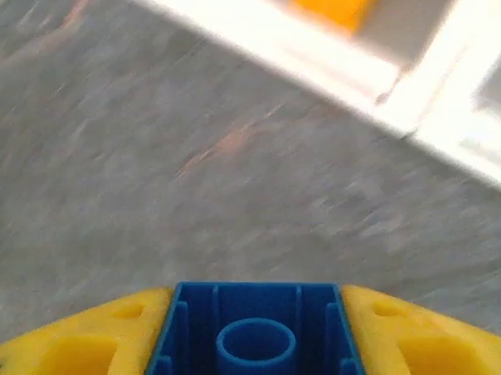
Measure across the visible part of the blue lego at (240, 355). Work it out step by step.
Physical size ≈ 3.1 cm
Opposite edges: (151, 355), (357, 355)
Apparent size = 357 - 151 = 206 px
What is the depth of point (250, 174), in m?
0.228
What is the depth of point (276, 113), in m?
0.230
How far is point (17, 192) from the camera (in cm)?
25.1
